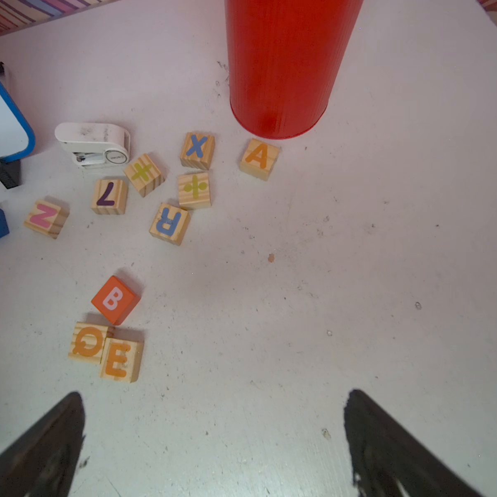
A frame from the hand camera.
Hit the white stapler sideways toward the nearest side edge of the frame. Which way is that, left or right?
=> left
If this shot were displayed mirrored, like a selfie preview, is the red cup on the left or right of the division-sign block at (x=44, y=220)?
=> left
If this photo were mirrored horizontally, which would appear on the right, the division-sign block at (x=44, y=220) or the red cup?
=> the division-sign block
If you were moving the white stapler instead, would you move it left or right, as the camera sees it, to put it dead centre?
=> right
